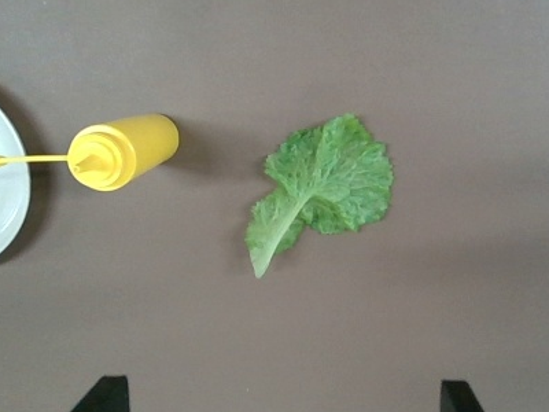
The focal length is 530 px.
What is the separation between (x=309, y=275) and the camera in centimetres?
54.6

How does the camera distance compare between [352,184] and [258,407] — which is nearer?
[352,184]

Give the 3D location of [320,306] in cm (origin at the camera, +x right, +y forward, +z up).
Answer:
(4.9, 55.3, -10.5)

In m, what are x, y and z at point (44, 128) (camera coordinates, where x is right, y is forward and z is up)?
(-0.221, 0.534, 0.075)

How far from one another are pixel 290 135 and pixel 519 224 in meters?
0.248

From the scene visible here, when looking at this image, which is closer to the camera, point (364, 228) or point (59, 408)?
point (364, 228)

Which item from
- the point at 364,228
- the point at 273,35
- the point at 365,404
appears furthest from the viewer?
the point at 365,404

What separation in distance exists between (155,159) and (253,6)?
169 millimetres

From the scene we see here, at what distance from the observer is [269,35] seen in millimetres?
496

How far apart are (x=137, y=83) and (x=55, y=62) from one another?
7.9cm

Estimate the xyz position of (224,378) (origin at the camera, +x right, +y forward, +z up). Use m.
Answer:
(-0.053, 0.581, -0.185)

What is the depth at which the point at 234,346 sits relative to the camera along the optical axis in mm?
571

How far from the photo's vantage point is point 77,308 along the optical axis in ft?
1.888

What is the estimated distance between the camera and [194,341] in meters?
0.573

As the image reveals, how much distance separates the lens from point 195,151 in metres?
0.527

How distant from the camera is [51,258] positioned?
0.565 metres

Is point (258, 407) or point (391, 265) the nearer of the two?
point (391, 265)

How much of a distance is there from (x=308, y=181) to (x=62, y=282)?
27.7 cm

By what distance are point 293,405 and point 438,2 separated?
440 millimetres

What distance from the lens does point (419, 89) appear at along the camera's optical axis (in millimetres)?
495

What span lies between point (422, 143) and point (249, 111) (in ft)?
0.558

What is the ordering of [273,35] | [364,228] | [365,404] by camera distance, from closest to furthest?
1. [273,35]
2. [364,228]
3. [365,404]

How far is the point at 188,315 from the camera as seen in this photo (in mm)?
567
